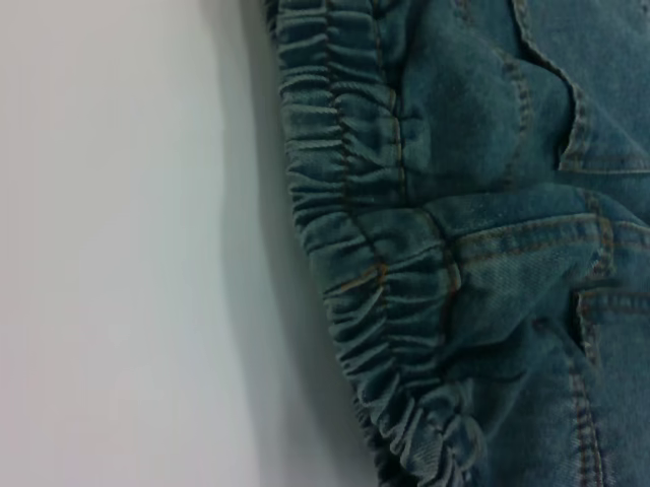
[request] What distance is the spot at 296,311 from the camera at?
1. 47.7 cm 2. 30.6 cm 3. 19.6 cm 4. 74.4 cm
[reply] 3
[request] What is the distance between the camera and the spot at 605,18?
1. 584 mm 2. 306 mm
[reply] 2
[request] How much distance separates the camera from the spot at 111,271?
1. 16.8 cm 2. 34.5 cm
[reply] 1
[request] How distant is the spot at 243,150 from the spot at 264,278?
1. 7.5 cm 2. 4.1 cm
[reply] 2
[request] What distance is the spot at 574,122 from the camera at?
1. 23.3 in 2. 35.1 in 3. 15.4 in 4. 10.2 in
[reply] 4
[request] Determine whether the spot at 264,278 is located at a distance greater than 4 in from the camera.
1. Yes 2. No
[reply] 1
